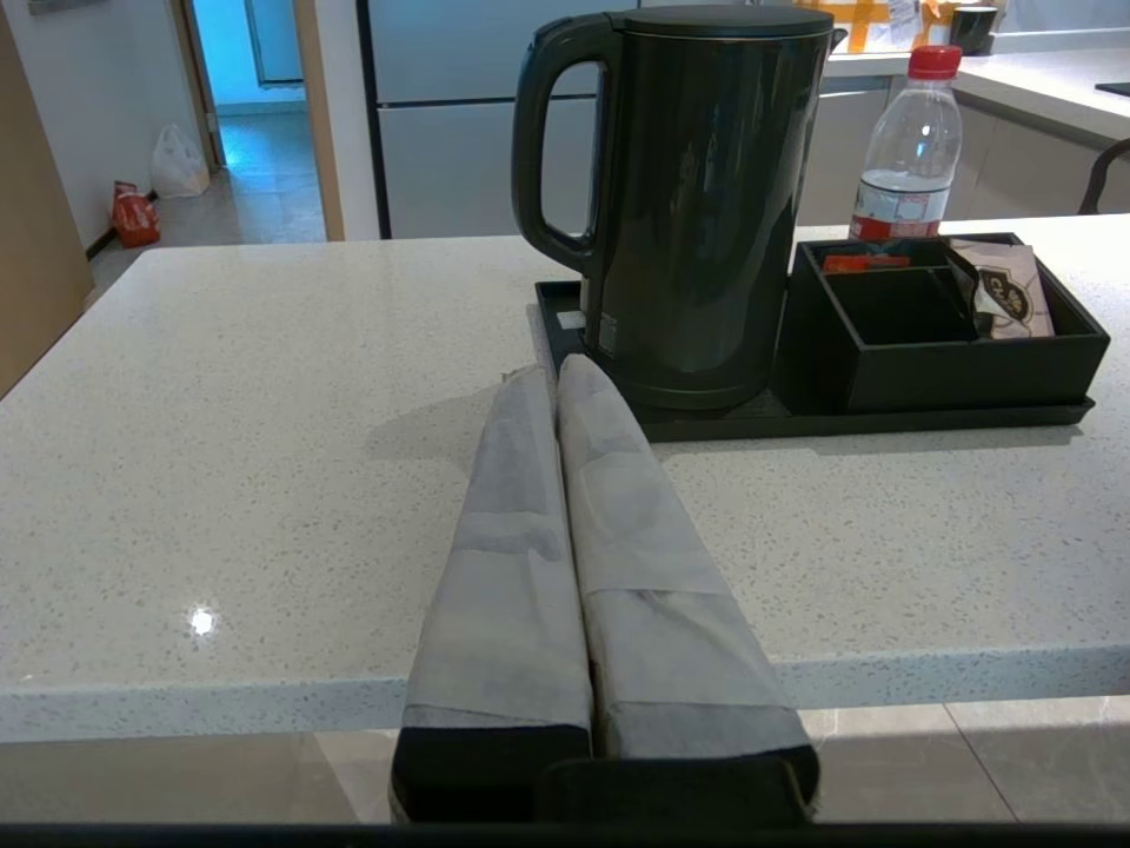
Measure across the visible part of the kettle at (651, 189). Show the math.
Actual size ≈ 18.8 cm
Endpoints: (512, 159), (794, 221)
Size in the image = √((794 - 512)² + (221 - 159)²) = 289 px
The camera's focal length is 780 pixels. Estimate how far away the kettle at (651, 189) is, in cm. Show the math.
Distance = focal length × actual size / size in the image = 780 × 18.8 / 289 = 50.7 cm
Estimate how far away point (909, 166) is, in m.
0.581
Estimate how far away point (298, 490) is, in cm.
49.0
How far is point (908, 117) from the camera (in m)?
0.574
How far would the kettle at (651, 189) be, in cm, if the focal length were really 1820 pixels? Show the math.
Distance = focal length × actual size / size in the image = 1820 × 18.8 / 289 = 118.4 cm
